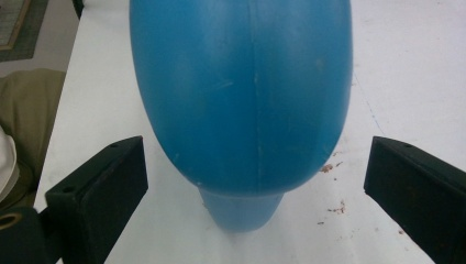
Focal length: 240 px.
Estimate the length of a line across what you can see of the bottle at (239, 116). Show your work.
Actual size: about 4.3 cm
Edges: (147, 116), (345, 116)
Size in pixels = 345 - 147 = 198 px
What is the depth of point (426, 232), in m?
0.068
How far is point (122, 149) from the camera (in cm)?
8.0
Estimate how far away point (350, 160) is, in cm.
20.4
